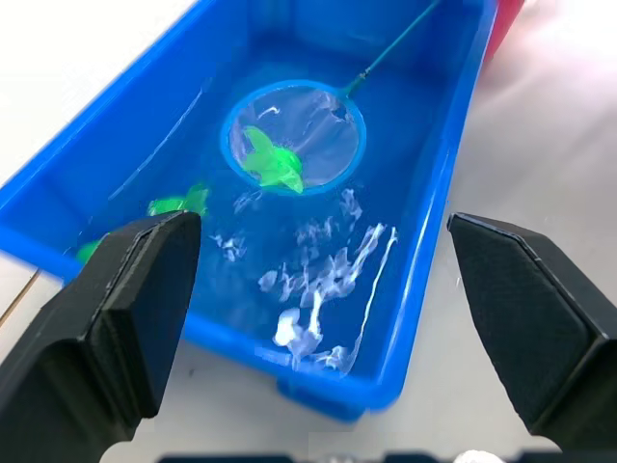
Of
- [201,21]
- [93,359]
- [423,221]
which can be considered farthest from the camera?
[201,21]

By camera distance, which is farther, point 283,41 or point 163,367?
point 283,41

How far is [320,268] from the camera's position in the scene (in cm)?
21.0

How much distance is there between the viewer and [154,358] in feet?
0.219

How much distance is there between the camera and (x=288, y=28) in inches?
11.52

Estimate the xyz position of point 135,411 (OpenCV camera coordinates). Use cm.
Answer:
(-3.1, 3.2, 6.7)

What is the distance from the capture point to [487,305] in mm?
83

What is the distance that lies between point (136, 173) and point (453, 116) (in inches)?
7.12

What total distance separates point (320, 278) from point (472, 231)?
12.5 cm

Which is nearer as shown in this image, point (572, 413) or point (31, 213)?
point (572, 413)

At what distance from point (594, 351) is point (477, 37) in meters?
0.247

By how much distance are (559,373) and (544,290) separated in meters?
0.014

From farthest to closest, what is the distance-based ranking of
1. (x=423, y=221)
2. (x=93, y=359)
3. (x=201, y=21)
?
1. (x=201, y=21)
2. (x=423, y=221)
3. (x=93, y=359)

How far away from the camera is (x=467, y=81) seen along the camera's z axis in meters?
0.217

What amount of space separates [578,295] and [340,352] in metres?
0.143

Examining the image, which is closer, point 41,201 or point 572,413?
point 572,413

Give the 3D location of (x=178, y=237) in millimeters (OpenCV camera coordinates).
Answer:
(-27, 1, 80)

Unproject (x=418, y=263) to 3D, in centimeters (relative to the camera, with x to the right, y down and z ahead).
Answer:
(4.5, 1.3, 15.4)

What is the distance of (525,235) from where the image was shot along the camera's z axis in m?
0.074

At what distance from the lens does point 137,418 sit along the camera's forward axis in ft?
0.223

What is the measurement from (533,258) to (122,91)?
200mm

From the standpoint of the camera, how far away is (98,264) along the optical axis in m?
0.065

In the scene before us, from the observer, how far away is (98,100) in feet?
0.618
